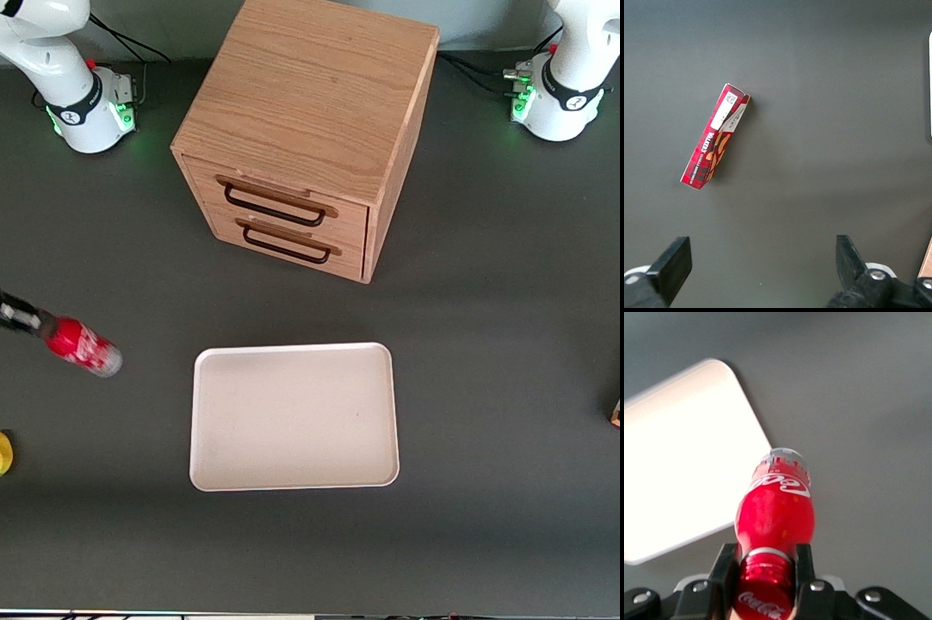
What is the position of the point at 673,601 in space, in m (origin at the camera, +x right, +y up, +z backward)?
(-0.034, -0.044, -0.106)

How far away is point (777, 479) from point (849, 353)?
0.362 metres

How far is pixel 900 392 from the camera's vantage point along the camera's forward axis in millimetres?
487

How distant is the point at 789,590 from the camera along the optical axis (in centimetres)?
12.4

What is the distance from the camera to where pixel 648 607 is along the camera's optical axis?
0.105m

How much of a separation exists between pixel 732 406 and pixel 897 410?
0.864 ft

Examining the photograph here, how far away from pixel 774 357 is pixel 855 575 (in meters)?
0.404

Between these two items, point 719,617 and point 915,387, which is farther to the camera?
point 915,387

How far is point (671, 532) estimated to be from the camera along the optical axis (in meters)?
0.602

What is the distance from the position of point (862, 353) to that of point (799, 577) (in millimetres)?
437

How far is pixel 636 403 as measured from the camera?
1.790ft

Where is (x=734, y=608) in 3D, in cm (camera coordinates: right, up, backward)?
(-1.7, -5.6, -12.8)

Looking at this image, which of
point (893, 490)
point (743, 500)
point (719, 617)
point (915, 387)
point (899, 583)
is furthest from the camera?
point (899, 583)

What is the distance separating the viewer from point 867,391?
19.46 inches

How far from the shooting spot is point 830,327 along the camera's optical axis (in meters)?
0.477

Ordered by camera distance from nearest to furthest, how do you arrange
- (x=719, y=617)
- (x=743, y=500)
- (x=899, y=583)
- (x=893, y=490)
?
(x=719, y=617)
(x=743, y=500)
(x=893, y=490)
(x=899, y=583)

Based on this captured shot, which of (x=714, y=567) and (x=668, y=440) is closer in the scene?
(x=714, y=567)

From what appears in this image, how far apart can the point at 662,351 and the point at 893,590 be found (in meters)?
0.574

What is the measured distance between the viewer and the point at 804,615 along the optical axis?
8.9 centimetres

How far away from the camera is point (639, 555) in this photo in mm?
623

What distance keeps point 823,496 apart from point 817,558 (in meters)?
0.118

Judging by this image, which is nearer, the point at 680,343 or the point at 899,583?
the point at 680,343

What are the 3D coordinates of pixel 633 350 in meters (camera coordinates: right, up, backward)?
(-0.239, 0.193, -0.523)
